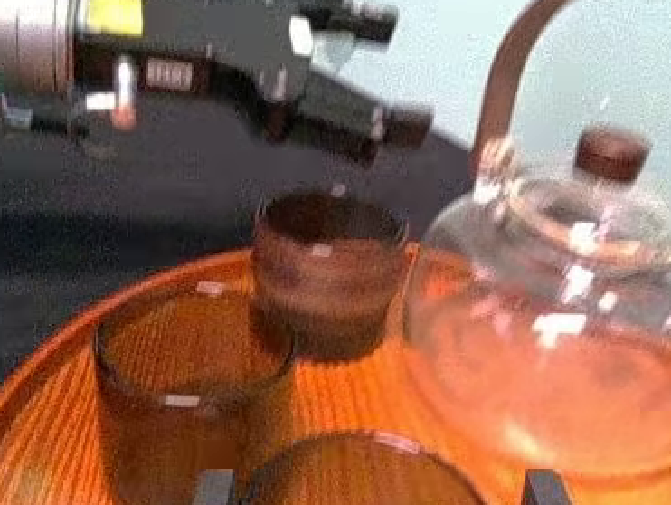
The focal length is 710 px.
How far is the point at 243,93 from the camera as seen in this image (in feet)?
0.99

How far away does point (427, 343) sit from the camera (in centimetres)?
28.7

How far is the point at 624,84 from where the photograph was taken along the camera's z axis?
49.8 centimetres

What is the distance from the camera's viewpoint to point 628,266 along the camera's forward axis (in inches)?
10.10

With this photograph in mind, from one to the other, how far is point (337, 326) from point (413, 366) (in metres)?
0.04

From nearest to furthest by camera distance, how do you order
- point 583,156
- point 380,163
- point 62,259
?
point 583,156 → point 62,259 → point 380,163

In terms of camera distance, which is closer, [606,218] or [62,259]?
[606,218]

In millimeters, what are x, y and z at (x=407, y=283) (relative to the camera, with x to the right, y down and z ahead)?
(31, 13, 308)

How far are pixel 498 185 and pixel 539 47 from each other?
304 millimetres

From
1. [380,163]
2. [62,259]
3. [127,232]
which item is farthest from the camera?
[380,163]

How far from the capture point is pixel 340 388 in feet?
1.02

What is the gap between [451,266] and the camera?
285mm

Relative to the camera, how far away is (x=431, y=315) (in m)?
0.28

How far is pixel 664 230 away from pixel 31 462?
0.810 ft

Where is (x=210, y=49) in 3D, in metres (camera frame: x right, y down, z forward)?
(-0.051, -0.083, 0.297)

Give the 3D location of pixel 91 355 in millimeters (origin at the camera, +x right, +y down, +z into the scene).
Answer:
(-104, 44, 304)

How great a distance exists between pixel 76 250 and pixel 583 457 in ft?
0.94

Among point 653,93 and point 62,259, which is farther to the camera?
point 653,93

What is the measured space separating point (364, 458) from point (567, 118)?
0.41 m

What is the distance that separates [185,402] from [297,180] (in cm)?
33.1

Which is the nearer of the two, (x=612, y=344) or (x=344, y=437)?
(x=344, y=437)

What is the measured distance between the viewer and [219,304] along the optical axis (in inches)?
10.38

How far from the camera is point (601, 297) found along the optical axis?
0.26 m
